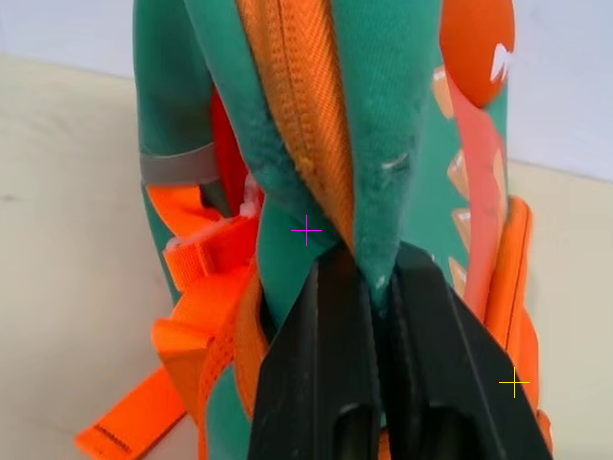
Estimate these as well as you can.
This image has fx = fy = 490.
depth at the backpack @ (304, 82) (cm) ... 7
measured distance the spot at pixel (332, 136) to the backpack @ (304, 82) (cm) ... 1
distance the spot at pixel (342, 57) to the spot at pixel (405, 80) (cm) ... 1
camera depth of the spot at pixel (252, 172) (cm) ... 9
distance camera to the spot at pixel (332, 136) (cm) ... 7
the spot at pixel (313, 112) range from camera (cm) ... 7
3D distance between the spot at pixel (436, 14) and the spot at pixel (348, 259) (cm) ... 4
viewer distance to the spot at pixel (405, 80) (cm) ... 7
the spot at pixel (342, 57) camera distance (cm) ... 7
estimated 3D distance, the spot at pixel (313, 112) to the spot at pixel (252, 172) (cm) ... 2
